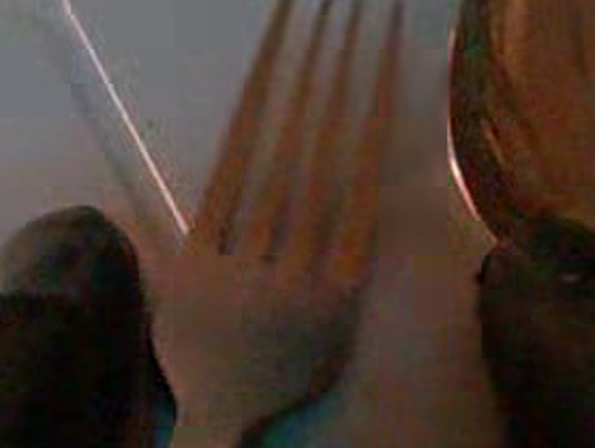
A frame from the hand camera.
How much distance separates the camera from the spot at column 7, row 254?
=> About 10.6 cm
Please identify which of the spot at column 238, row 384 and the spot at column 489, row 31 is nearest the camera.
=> The spot at column 238, row 384
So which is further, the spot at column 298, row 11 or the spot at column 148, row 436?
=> The spot at column 298, row 11
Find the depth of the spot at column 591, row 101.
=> About 11.7 cm
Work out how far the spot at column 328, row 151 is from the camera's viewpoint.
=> About 11.8 cm
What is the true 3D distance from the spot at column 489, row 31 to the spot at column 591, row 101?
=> About 1.8 cm
